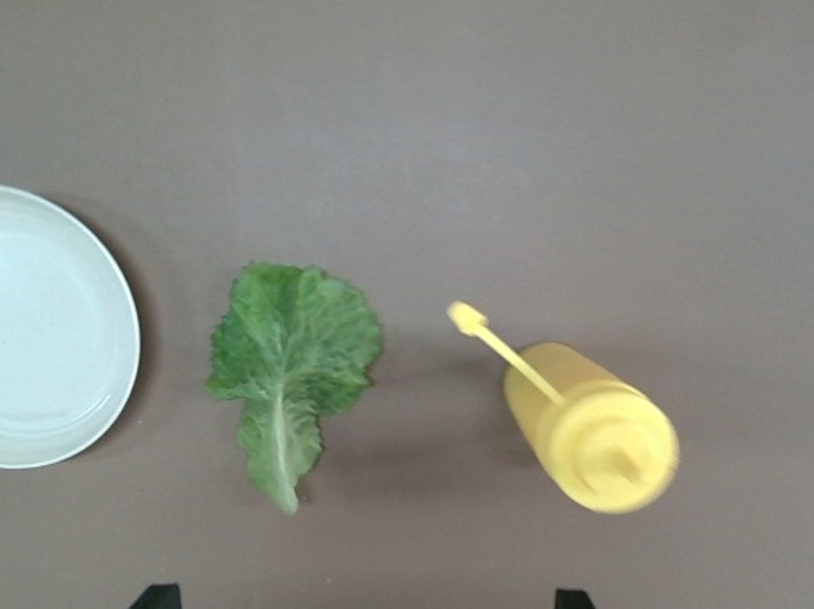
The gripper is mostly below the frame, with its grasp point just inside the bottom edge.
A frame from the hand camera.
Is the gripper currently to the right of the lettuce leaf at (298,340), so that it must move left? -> yes
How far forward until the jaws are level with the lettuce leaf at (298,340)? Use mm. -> 292 mm
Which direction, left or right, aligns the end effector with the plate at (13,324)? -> left
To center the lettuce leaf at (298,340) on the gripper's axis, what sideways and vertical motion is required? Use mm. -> 69 mm to the left, 51 mm up
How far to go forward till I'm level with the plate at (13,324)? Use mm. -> 303 mm
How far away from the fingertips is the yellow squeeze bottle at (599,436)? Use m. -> 0.168 m
